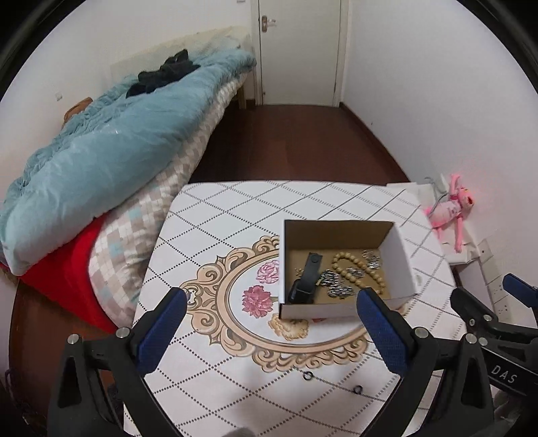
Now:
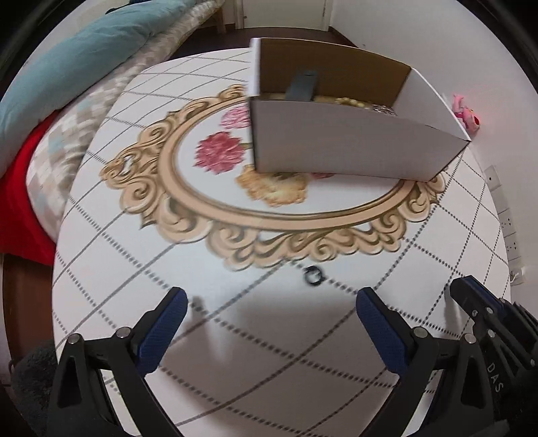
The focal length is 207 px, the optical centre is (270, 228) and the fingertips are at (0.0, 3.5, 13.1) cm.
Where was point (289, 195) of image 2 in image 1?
[297, 333]
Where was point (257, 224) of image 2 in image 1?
[279, 349]
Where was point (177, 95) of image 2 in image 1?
[221, 238]
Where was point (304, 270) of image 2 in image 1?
[303, 373]
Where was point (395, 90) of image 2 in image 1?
[380, 239]
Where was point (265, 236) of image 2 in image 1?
[283, 355]
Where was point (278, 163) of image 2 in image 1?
[293, 317]
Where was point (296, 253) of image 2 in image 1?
[299, 364]
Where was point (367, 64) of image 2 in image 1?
[358, 228]
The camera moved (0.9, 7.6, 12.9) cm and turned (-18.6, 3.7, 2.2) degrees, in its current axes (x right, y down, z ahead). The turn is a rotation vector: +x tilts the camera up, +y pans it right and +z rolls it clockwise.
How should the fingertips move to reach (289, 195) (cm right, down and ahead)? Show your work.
Same point in image 1: (297, 333)
Lens distortion: too large to triangulate
Depth by eye ≈ 15.2 cm
Right of the camera = (x - centre x) · depth / focal length = (289 - 270) · 15.2 / 207 = 1.4 cm
Down from the camera = (y - centre y) · depth / focal length = (195 - 228) · 15.2 / 207 = -2.4 cm
Offset = (right, down, depth) - fingertips = (1.4, -2.4, 15.2) - (0.0, 3.5, 13.1) = (1.4, -5.9, 2.1) cm
Would closing now pinch that exact spot? no
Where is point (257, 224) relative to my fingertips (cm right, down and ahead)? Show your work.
Same point in image 1: (279, 349)
Lens distortion: too large to triangulate
Depth by eye ≈ 14.4 cm
Right of the camera = (x - centre x) · depth / focal length = (257 - 270) · 14.4 / 207 = -0.9 cm
Down from the camera = (y - centre y) · depth / focal length = (224 - 228) · 14.4 / 207 = -0.3 cm
Offset = (right, down, depth) - fingertips = (-0.9, -0.3, 14.4) - (0.0, 3.5, 13.1) = (-0.9, -3.8, 1.3) cm
Would closing now pinch that exact spot? no
